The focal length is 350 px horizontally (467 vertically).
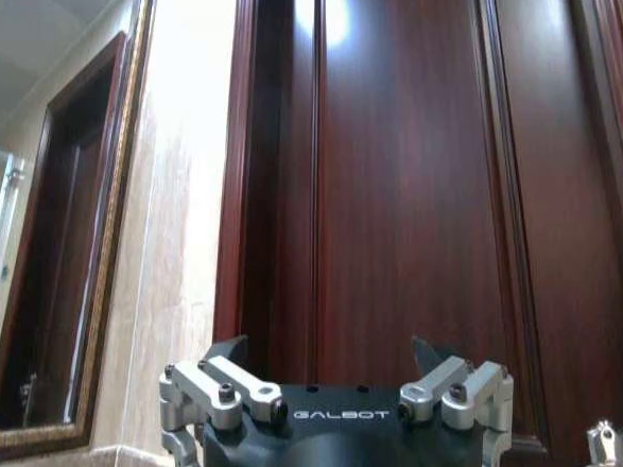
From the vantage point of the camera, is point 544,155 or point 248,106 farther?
point 248,106

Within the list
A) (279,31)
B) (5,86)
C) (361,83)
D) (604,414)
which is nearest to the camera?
(604,414)

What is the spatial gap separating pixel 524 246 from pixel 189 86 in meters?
0.994

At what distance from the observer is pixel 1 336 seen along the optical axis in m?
1.681

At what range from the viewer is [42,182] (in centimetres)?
183.8

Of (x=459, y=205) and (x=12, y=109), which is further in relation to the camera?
(x=12, y=109)

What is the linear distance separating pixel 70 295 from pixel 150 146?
0.869 m

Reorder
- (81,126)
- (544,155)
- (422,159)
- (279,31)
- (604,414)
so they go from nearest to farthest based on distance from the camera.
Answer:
1. (604,414)
2. (544,155)
3. (422,159)
4. (279,31)
5. (81,126)

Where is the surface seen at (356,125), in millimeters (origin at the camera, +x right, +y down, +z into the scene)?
(105, -192, 817)

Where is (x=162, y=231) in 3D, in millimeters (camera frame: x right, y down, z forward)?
(-455, -4, 1055)

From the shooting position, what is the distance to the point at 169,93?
1.185 meters

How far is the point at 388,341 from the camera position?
0.672 metres

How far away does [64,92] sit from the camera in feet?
6.016

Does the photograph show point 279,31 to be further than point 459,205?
Yes

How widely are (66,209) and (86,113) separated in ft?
1.335

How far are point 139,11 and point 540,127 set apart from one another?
3.978 ft

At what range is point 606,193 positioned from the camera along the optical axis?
50.5 cm

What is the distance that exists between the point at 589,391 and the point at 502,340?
0.116 metres

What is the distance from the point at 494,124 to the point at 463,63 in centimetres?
12.5

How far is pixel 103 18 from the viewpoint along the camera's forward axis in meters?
1.725

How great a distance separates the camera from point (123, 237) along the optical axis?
104.9cm

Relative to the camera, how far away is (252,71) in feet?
2.999

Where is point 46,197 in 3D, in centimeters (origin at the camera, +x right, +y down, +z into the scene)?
(-142.4, -14.3, 184.0)
